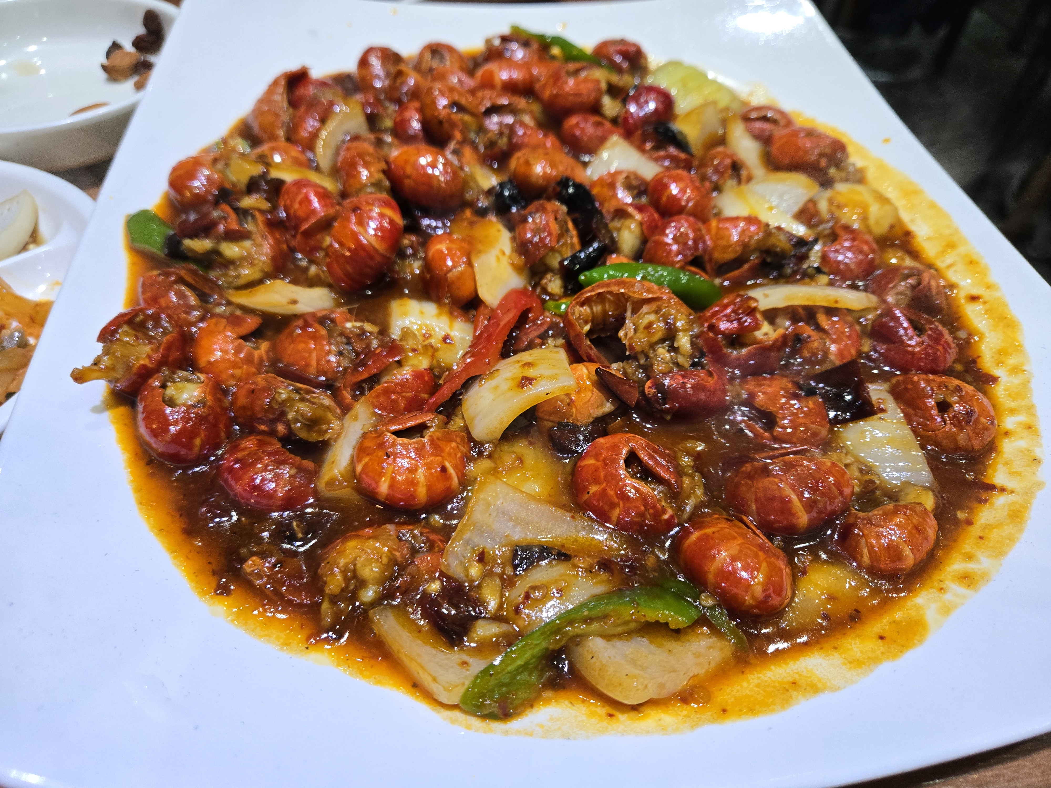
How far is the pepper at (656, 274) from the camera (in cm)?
28.5
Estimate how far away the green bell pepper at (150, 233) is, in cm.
32.0
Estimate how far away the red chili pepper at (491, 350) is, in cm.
26.6
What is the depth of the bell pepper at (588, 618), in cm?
19.8
